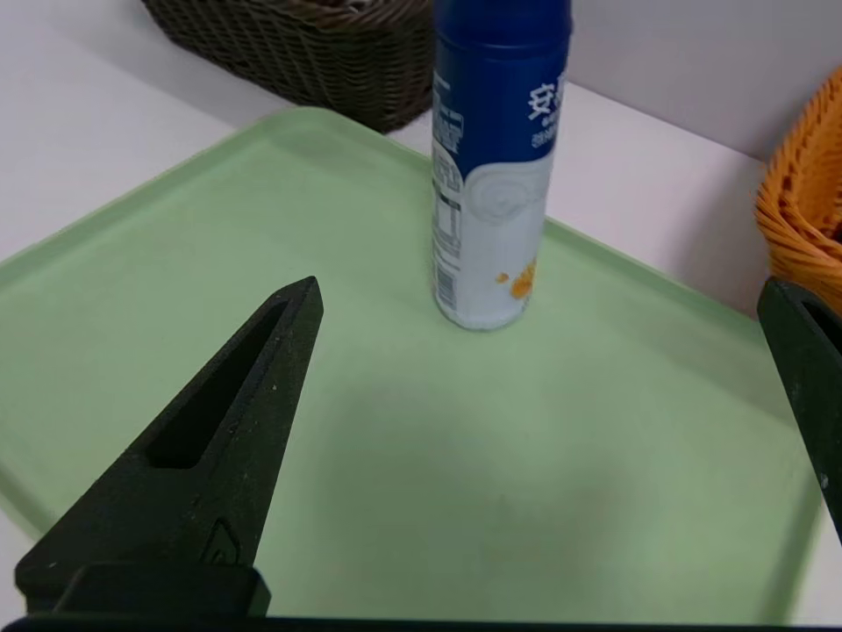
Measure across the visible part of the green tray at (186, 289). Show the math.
Actual size ≈ 40.7 cm
Opposite edges: (1, 263), (816, 538)
Size in the image = √((816 − 1)² + (538 − 263)²) = 860 px
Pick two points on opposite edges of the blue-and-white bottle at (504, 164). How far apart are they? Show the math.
Actual size ≈ 4.7 cm
Opposite edges: (432, 163), (551, 166)
Size in the image = √((551 − 432)² + (166 − 163)²) = 119 px
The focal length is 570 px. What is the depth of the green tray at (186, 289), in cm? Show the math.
Distance from the camera = focal length × actual size ÷ size in the image = 570 × 40.7 ÷ 860 = 27.0 cm
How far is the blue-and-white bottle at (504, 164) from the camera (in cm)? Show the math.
Distance from the camera = focal length × actual size ÷ size in the image = 570 × 4.7 ÷ 119 = 22.5 cm
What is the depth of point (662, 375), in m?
0.284
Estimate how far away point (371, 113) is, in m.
0.374
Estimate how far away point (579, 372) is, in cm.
28.2
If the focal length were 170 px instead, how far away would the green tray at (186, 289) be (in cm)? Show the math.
Distance from the camera = focal length × actual size ÷ size in the image = 170 × 40.7 ÷ 860 = 8.0 cm
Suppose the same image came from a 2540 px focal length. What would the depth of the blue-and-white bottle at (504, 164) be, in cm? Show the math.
Distance from the camera = focal length × actual size ÷ size in the image = 2540 × 4.7 ÷ 119 = 100.3 cm
